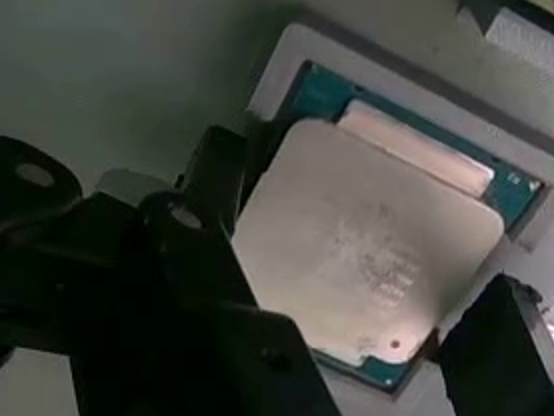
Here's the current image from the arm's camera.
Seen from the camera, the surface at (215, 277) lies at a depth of 101 mm.
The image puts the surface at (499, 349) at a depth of 133 mm.
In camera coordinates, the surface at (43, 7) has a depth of 145 mm.
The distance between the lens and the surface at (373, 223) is 141 mm.
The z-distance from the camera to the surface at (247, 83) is 148 mm.
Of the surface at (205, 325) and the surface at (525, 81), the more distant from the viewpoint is the surface at (525, 81).
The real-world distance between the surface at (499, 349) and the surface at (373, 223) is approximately 31 mm.
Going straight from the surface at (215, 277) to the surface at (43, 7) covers 71 mm.
